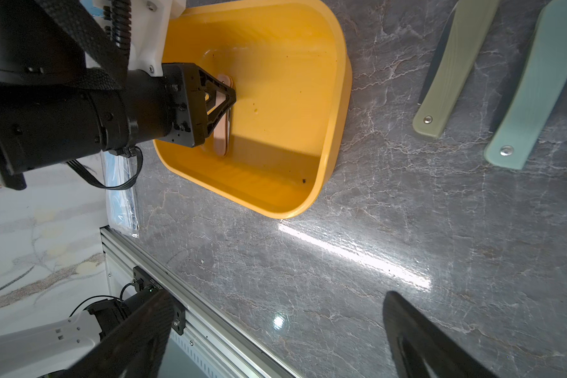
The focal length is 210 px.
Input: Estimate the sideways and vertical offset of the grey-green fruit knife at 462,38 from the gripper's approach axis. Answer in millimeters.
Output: 131 mm to the right, 105 mm up
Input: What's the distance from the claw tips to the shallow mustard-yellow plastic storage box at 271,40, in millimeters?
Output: 229 mm
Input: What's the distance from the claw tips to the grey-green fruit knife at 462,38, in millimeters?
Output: 205 mm
